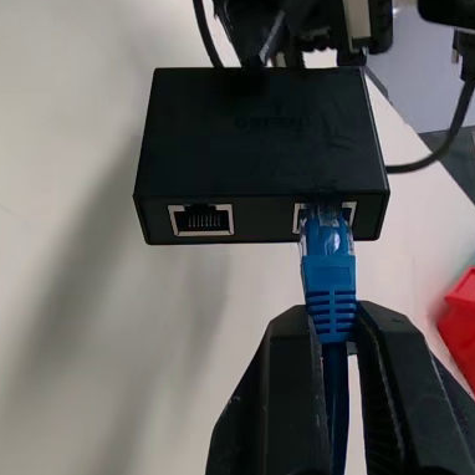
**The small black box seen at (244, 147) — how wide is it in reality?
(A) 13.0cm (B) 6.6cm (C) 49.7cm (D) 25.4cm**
(B) 6.6cm

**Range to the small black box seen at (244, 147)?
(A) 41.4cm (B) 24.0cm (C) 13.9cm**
(C) 13.9cm

